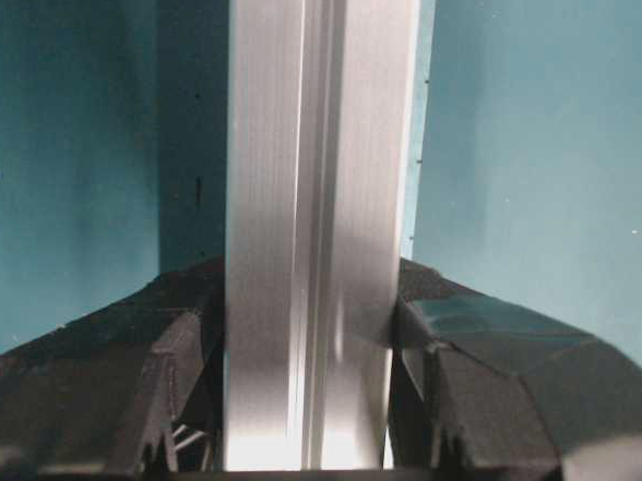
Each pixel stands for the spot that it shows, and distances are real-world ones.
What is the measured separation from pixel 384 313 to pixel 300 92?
0.131 feet

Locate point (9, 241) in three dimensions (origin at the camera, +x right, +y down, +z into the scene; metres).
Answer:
(-0.081, 0.000, 0.178)

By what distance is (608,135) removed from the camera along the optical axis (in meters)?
0.18

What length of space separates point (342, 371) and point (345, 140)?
4.0 cm

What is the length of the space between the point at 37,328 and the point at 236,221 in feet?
0.31

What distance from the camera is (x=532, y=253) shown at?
18.4 centimetres

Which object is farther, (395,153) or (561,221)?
(561,221)

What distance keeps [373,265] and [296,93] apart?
32mm

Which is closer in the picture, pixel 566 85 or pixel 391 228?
pixel 391 228

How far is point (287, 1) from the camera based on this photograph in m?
0.11

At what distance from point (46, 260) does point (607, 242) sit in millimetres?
147

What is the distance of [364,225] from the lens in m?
0.12

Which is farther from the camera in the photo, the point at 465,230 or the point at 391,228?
the point at 465,230

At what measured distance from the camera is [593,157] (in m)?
0.18

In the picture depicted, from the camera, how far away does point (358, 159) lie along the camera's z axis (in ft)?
0.38

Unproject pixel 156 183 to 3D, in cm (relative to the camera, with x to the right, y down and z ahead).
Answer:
(-4.2, -1.4, 17.5)

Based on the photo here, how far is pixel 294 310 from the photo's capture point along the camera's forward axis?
0.396 feet

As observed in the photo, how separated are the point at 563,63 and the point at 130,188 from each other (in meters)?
0.11

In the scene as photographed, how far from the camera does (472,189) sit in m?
0.18

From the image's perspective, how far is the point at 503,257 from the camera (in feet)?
0.60

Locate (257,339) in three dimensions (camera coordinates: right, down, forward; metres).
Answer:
(-0.011, 0.017, 0.120)
